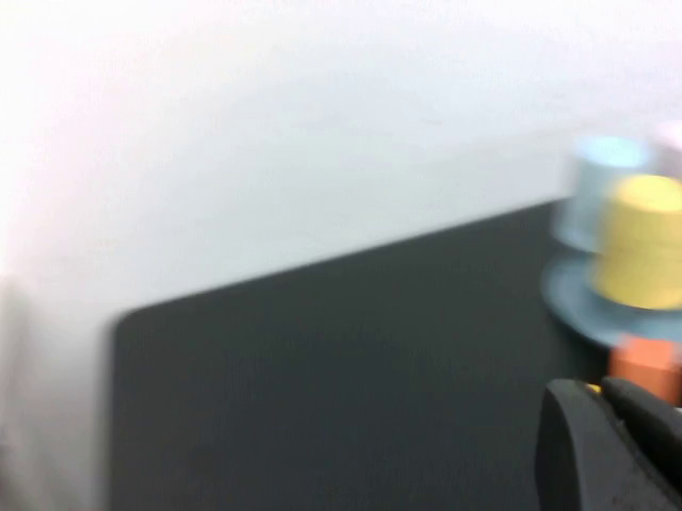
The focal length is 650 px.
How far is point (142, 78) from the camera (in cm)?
53.7
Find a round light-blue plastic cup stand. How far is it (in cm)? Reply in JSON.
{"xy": [570, 303], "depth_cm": 61.1}
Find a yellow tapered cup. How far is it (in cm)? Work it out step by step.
Position in the image: (639, 240)
Opposite edges: (637, 175), (637, 307)
Apparent size = 307 − 175 = 132 px
Physical size ≈ 10.8 cm
Distance = focal length × physical size ÷ apparent size = 650 × 10.8 ÷ 132 = 53.2 cm
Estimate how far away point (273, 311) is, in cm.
62.8
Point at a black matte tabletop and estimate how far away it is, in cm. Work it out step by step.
Position in the image: (321, 373)
Opposite edges: (112, 356), (605, 356)
Apparent size = 605 − 112 = 493 px
Physical size ≈ 43.2 cm
Distance = focal length × physical size ÷ apparent size = 650 × 43.2 ÷ 493 = 57.0 cm
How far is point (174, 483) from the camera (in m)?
0.468
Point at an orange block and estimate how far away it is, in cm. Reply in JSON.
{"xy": [645, 367], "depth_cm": 50.5}
